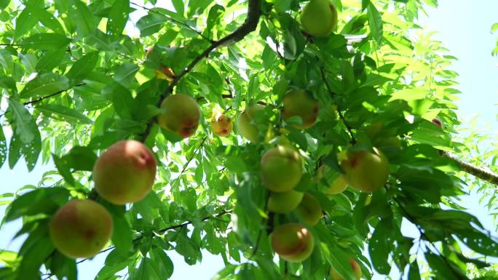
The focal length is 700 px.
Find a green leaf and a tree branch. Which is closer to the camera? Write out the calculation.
Green leaf: at (37, 202), depth ≈ 67.1 cm
Tree branch: at (163, 232), depth ≈ 107.4 cm
Compare the depths: 67.1 < 107.4
Closer: green leaf
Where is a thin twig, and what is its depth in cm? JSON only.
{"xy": [338, 107], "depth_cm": 84.4}
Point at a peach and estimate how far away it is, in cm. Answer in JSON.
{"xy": [124, 172], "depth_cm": 68.2}
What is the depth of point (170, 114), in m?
0.792
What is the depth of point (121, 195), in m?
0.683
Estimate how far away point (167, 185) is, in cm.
137.4
